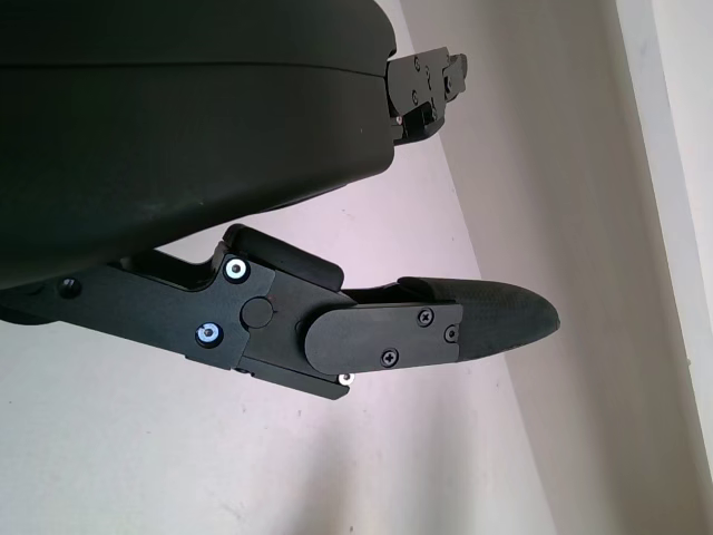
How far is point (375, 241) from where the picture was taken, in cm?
Maybe 34.0 cm.
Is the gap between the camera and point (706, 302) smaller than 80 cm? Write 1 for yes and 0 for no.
1
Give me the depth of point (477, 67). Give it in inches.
That's 20.1 in.
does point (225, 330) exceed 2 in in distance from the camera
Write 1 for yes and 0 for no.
1
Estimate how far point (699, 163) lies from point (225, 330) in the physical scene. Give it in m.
Around 0.544 m, point to point.
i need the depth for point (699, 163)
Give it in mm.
Roughly 450 mm.
